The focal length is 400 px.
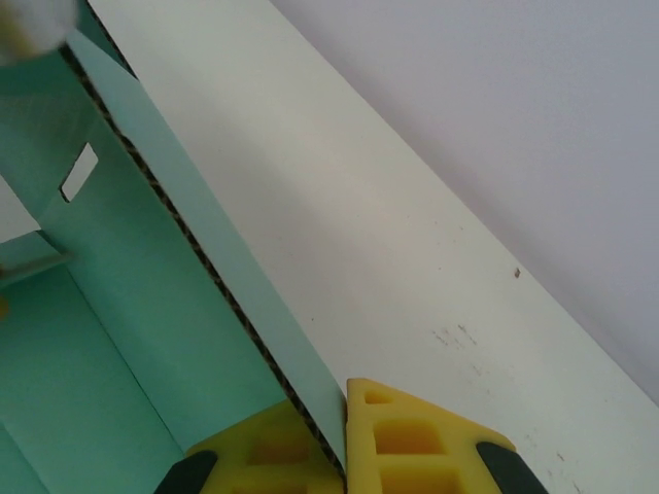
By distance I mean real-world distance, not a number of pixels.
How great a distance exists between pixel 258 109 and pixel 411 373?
0.231m

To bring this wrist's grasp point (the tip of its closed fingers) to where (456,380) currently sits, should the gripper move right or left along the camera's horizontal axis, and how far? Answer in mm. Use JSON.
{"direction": "right", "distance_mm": 90}

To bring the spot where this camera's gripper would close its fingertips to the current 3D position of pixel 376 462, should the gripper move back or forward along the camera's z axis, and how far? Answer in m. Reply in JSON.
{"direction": "back", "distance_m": 0.034}

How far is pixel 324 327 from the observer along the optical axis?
256mm

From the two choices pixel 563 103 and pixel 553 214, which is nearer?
pixel 563 103

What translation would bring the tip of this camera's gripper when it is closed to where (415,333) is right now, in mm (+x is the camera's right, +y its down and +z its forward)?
(60, 28, 199)

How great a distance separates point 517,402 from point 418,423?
289 mm

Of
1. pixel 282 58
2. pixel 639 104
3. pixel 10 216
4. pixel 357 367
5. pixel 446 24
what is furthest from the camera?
pixel 282 58

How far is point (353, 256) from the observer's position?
29.8cm

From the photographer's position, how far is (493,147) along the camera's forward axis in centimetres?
35.5

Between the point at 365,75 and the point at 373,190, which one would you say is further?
the point at 365,75

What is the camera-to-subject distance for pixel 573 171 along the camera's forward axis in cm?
32.8

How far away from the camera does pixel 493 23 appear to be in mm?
309

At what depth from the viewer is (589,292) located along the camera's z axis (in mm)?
376

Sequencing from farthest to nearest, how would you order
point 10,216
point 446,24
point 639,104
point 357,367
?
point 446,24
point 639,104
point 357,367
point 10,216

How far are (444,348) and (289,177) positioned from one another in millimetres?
173

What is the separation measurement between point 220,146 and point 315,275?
11.3 cm

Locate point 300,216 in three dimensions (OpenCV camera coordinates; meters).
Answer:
(-0.023, -0.022, 0.290)

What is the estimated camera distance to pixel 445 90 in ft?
1.164

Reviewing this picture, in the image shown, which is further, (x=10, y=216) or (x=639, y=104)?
(x=639, y=104)

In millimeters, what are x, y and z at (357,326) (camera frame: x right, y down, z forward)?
(18, 54, 270)

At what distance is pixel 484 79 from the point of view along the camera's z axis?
333 millimetres

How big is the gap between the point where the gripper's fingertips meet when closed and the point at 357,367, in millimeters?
166

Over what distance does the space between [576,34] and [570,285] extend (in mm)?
220

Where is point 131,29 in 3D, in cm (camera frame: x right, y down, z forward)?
(-14.7, -16.0, 29.2)

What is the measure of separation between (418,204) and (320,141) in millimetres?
106

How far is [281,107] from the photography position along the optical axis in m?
0.337
